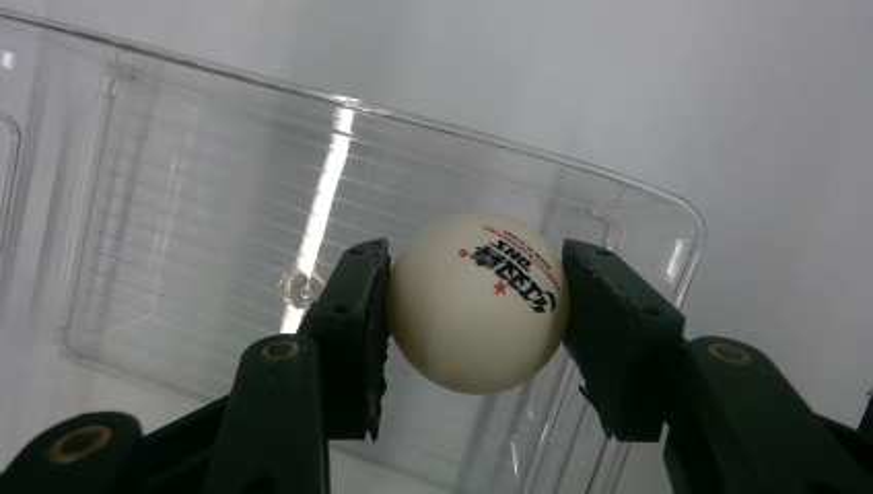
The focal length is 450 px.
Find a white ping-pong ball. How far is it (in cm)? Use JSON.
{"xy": [476, 303], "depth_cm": 7.2}
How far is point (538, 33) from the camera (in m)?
0.196
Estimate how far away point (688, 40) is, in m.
0.188
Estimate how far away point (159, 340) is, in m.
0.239
